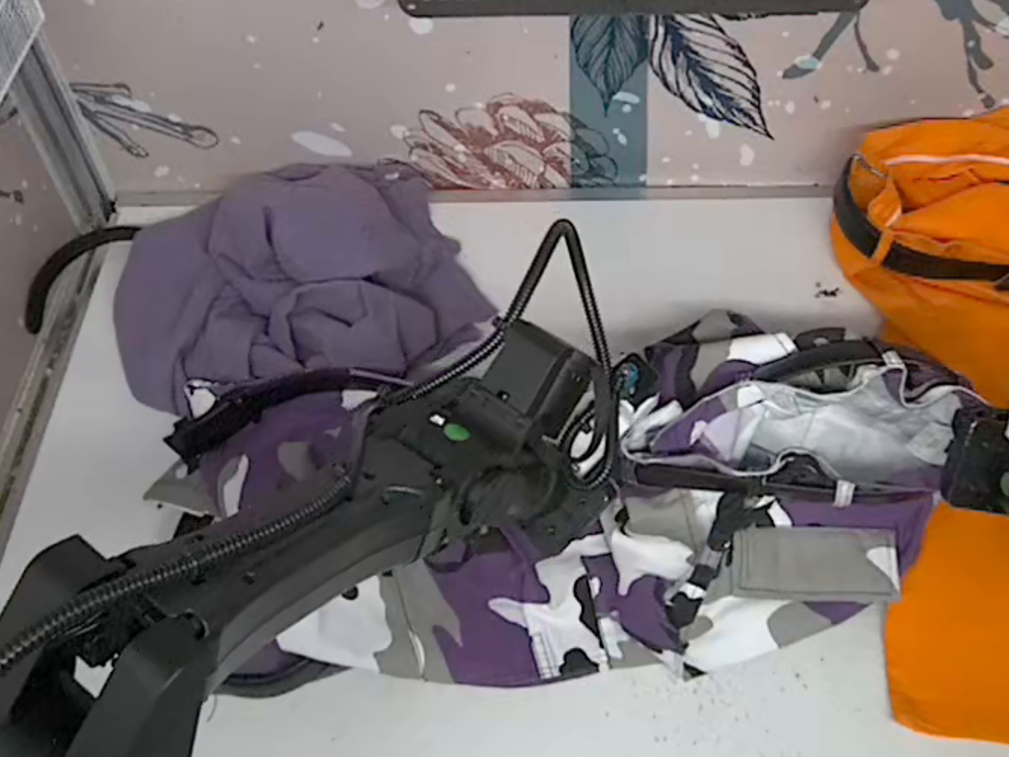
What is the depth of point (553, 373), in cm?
68.8
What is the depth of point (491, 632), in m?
0.896
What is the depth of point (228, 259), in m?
1.099
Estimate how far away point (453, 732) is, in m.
0.865
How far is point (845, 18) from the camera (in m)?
1.122
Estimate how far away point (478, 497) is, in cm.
62.5
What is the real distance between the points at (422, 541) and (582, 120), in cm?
69.8
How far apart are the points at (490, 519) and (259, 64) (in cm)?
68.0
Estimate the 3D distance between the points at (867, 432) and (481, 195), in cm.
53.4
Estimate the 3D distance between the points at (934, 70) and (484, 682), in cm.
77.1
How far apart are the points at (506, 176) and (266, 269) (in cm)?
31.4
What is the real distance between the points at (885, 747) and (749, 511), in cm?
21.3
